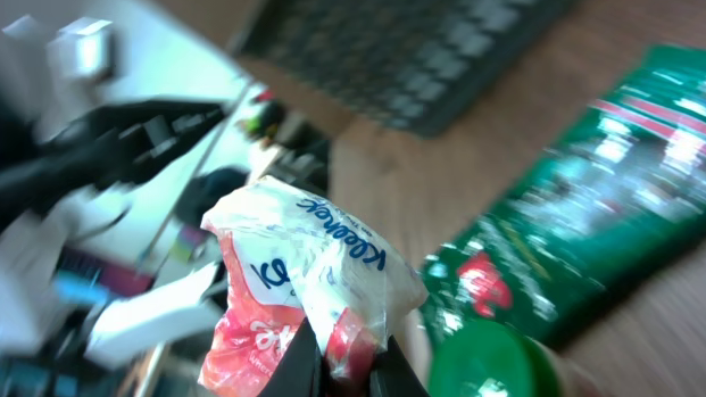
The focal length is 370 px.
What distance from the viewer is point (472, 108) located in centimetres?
47.3

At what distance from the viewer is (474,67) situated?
457 millimetres

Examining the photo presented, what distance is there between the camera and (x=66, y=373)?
429mm

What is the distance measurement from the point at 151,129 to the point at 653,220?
346 mm

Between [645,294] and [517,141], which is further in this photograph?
[517,141]

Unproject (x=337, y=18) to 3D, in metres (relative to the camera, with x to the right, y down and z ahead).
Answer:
(-0.018, -0.198, 0.404)

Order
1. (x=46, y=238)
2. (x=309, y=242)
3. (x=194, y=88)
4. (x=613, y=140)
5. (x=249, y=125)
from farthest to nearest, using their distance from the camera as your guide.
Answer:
(x=194, y=88)
(x=249, y=125)
(x=46, y=238)
(x=613, y=140)
(x=309, y=242)

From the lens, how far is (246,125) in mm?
2502

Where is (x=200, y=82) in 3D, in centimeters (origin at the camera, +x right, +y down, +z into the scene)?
(-113.3, -86.1, 270.6)

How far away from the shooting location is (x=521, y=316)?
0.258 m

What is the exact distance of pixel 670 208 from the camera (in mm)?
214

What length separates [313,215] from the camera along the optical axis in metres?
0.102

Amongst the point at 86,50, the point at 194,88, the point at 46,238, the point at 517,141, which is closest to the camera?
the point at 86,50

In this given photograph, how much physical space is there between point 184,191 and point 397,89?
108.39 inches

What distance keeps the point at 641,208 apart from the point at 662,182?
0.062 feet

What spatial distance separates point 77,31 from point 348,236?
0.330 meters

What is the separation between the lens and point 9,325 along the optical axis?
0.401m

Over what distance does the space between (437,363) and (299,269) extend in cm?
15.5

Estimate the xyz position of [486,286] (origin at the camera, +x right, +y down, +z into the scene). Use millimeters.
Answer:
(106, 70, 296)

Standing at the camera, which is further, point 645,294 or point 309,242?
point 645,294

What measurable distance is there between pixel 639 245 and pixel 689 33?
18.4cm

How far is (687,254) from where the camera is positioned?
0.212 m

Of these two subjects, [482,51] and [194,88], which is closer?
[482,51]
